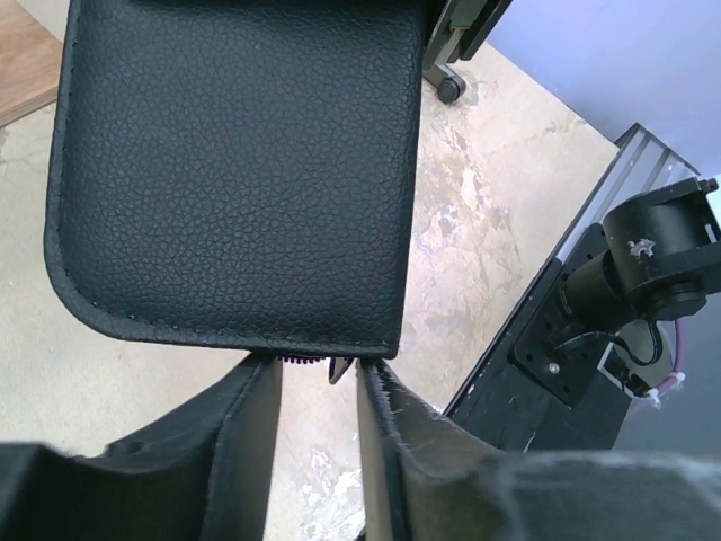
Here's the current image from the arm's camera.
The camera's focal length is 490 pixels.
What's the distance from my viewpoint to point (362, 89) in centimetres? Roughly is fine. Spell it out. Twelve centimetres.
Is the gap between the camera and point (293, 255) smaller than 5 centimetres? No.
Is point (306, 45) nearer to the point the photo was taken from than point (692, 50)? Yes.
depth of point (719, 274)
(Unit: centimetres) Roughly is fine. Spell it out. Thirty-two centimetres.
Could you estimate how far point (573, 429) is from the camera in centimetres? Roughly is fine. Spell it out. Forty centimetres.
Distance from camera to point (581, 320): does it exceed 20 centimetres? Yes.
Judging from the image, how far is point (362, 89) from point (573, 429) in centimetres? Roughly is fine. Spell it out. Thirty-seven centimetres.
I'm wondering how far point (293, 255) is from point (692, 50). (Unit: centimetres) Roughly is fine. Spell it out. Sixty-one centimetres.
